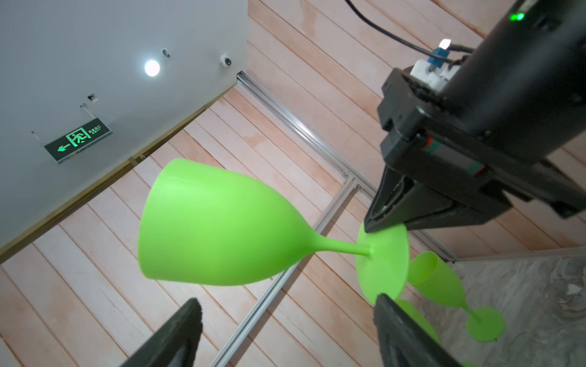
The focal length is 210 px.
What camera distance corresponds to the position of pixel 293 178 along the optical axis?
0.729m

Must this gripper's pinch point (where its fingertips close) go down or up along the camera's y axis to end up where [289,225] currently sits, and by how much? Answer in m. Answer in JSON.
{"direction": "up", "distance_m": 0.028}

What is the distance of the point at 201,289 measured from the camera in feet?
1.895

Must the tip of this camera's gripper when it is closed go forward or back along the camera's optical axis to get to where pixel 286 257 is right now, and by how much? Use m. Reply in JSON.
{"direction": "forward", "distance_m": 0.045}

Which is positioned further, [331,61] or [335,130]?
[335,130]

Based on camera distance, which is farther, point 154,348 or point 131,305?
point 131,305

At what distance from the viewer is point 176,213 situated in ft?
0.383

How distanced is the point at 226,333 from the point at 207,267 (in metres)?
0.542

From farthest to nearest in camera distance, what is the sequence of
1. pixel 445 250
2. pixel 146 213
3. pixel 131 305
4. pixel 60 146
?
pixel 60 146 → pixel 445 250 → pixel 131 305 → pixel 146 213

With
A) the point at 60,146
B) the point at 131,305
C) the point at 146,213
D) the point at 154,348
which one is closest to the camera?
the point at 154,348

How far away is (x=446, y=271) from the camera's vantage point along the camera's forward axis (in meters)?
0.417

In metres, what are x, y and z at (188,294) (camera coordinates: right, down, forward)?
(-0.273, 0.270, 0.569)

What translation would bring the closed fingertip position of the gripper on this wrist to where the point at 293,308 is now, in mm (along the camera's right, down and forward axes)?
(21, 270, 499)

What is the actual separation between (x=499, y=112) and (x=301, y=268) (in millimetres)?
607

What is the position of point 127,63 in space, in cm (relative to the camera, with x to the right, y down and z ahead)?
(-115.8, -85.6, 148.6)

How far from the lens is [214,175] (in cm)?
13.6

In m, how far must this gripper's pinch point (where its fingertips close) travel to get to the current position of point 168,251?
0.073

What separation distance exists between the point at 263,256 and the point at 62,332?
2.323ft

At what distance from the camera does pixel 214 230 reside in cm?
12.0

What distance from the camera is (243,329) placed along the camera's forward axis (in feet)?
1.705

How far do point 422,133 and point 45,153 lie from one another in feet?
6.990

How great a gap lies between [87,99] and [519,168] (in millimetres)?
2097

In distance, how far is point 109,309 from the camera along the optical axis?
1.738 ft

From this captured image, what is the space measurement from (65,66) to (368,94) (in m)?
1.791

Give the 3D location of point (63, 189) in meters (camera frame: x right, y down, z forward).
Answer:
(-1.762, -0.001, 1.615)

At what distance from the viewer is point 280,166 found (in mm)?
736

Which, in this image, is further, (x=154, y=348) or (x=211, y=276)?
(x=211, y=276)
